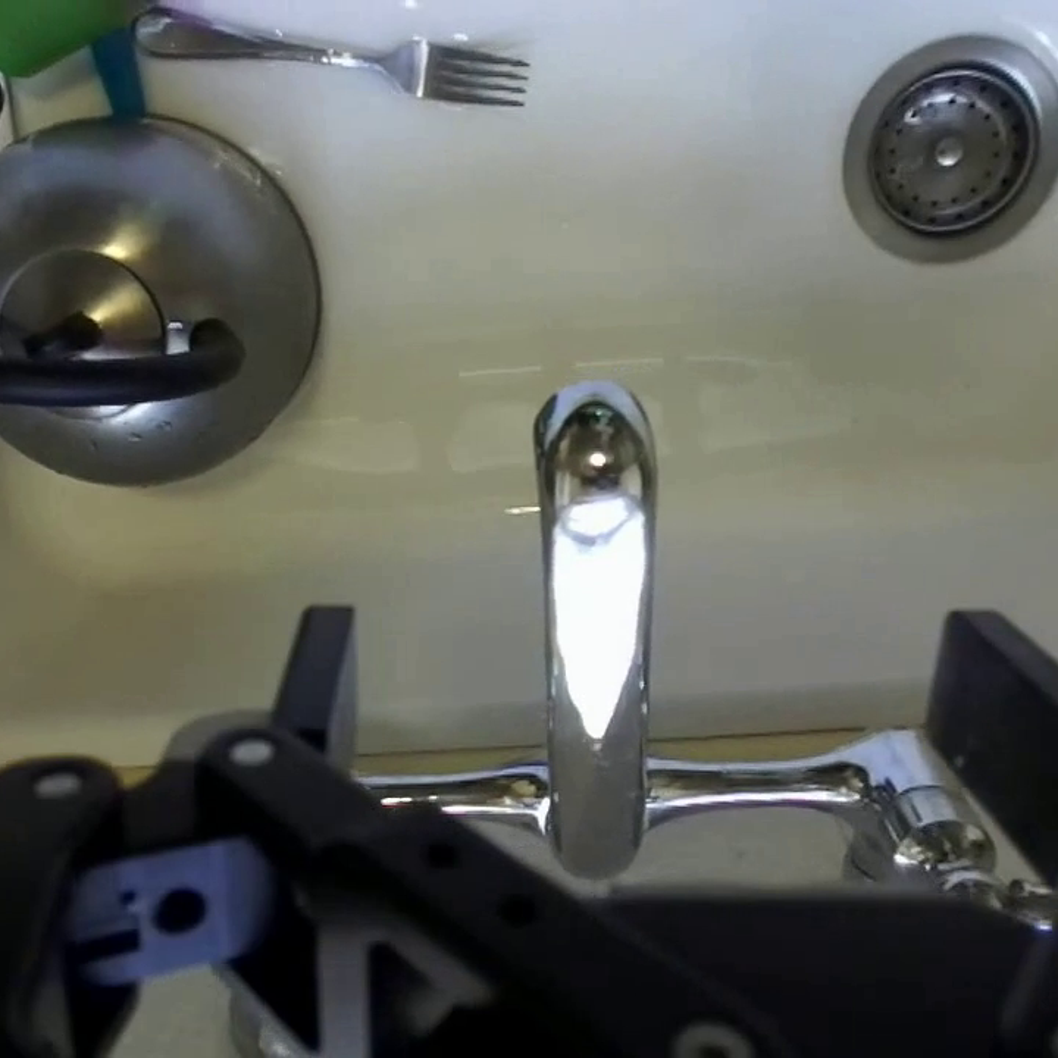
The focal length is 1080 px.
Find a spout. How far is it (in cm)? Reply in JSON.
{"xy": [595, 465], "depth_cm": 24.8}
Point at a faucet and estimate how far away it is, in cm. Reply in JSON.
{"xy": [588, 795], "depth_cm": 30.4}
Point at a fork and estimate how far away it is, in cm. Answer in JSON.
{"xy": [438, 71], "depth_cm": 55.5}
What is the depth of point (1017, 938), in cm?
9.0
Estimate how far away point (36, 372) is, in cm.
39.8
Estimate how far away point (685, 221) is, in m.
0.58
